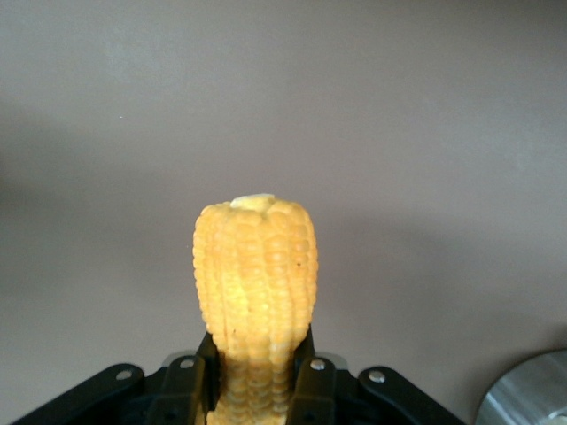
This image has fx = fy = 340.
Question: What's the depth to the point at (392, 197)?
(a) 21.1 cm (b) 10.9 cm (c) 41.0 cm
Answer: c

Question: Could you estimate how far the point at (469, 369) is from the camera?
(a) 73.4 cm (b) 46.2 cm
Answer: b

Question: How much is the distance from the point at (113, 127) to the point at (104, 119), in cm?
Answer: 1.4 cm.

